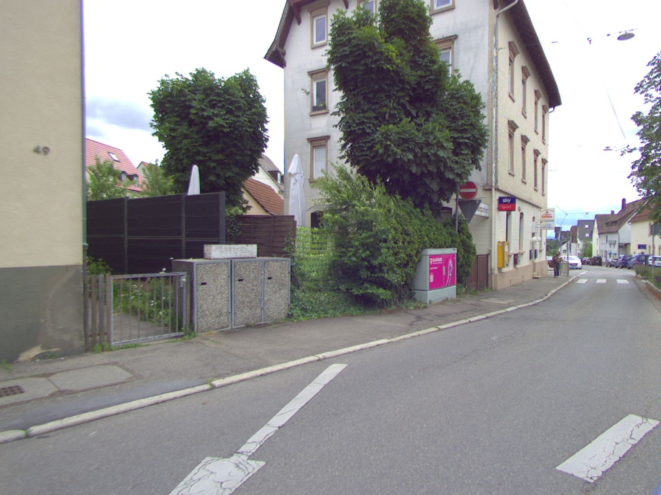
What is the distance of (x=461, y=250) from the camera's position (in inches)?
520

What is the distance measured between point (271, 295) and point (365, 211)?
11.6ft

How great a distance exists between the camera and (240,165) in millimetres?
20325

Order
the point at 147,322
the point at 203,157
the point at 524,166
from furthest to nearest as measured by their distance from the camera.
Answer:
the point at 524,166 → the point at 203,157 → the point at 147,322

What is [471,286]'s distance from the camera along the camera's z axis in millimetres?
15055

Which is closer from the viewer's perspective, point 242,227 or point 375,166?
point 242,227

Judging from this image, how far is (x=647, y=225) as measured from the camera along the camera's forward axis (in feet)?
190

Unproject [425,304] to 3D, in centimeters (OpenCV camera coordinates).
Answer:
(251, 145, 1108)

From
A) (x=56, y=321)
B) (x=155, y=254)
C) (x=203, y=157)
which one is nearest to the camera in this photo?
(x=56, y=321)

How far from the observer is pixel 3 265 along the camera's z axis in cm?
566

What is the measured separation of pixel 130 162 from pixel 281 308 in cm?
5742

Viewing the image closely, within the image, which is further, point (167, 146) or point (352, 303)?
point (167, 146)

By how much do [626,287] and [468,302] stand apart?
1035cm

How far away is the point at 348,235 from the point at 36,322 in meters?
6.62

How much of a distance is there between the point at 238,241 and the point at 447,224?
7.03 m

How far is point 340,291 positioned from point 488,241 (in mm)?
8983

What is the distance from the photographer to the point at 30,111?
583 cm

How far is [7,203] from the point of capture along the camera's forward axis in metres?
5.69

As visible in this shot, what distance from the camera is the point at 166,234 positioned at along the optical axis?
34.9ft

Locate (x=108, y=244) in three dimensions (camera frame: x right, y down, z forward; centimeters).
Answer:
(-624, -7, 1237)

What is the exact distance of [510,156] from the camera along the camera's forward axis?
58.9ft

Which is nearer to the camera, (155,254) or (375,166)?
(155,254)

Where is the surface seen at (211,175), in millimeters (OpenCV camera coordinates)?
(-5010, -2933, 18274)
